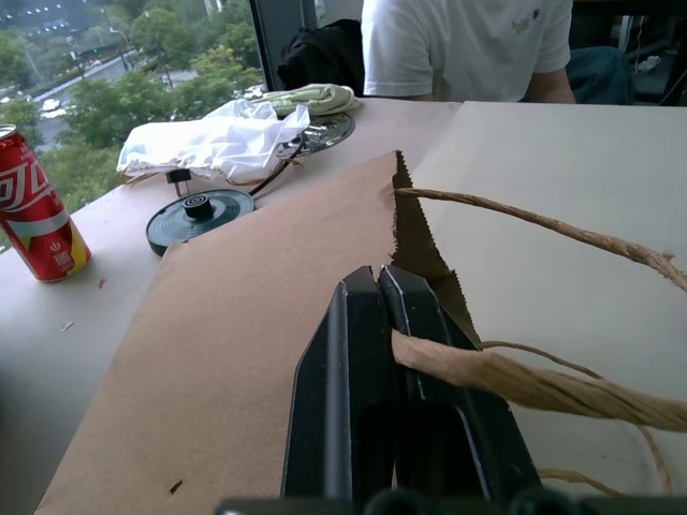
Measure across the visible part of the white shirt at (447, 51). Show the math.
Actual size: about 44.0 cm
Opposite edges: (363, 51), (569, 51)
Size in the image = 569 - 363 = 206 px
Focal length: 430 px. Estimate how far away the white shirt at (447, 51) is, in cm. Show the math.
Distance from the camera = focal length * actual size / size in the image = 430 * 44.0 / 206 = 91.8 cm
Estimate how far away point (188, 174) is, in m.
0.526
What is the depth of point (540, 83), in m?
0.923
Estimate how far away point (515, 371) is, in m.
0.058
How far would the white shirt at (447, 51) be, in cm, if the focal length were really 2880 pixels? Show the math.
Distance from the camera = focal length * actual size / size in the image = 2880 * 44.0 / 206 = 615.1 cm
